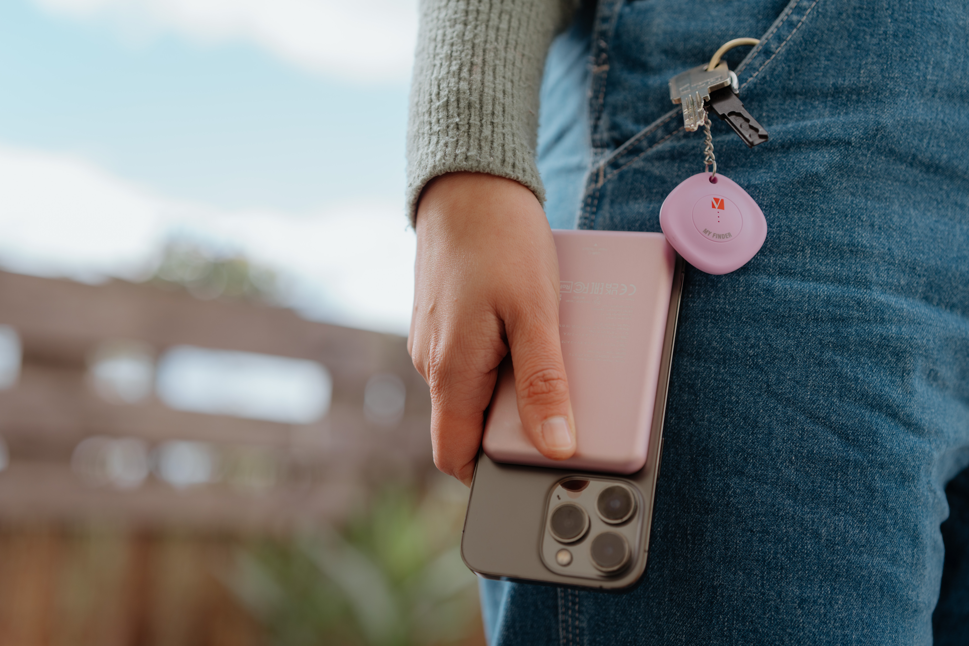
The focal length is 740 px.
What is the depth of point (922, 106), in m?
0.287
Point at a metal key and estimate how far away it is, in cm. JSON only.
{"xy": [697, 91], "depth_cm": 29.3}
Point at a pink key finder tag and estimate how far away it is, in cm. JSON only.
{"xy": [713, 223], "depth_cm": 28.3}
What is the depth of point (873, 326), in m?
0.275
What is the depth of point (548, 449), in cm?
27.6
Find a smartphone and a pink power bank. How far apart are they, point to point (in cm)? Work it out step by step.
Smartphone: pixel (578, 489), depth ≈ 28.6 cm
Pink power bank: pixel (600, 351), depth ≈ 29.7 cm
Offset in the image plane ≈ 5.4 cm
Depth offset = 29.7 − 28.6 = 1.1 cm
Total distance = √(offset in the image plane² + depth offset²) = √(5.4² + 1.1²) = 5.5 cm
